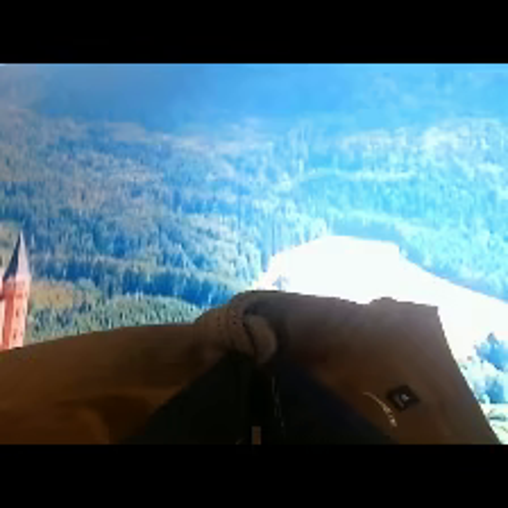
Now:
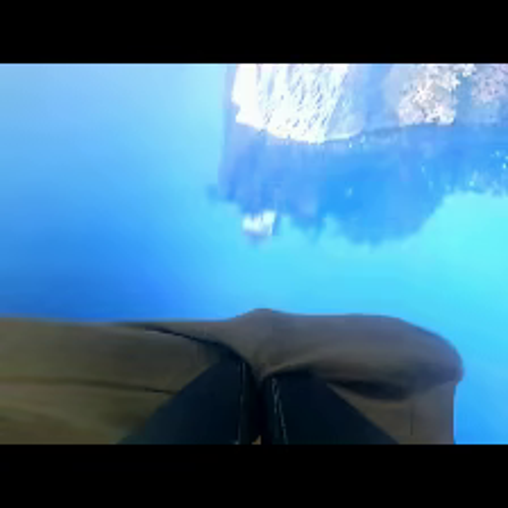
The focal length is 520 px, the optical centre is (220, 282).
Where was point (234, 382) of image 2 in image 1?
on the gripper
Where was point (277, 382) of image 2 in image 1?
on the gripper
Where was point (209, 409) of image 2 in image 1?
on the gripper
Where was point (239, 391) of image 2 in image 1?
on the gripper
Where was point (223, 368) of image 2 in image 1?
on the gripper
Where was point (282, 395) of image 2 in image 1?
on the gripper
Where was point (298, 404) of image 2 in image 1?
on the gripper
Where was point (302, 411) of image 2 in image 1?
on the gripper
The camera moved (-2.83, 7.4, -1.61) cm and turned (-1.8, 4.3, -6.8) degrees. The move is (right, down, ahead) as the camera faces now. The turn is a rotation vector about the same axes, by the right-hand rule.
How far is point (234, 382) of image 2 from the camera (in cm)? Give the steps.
Same point in image 1: it moves with the camera, so can't triangulate
Depth ≈ 13.2 cm
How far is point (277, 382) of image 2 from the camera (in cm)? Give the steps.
Same point in image 1: it moves with the camera, so can't triangulate
Depth ≈ 13.6 cm
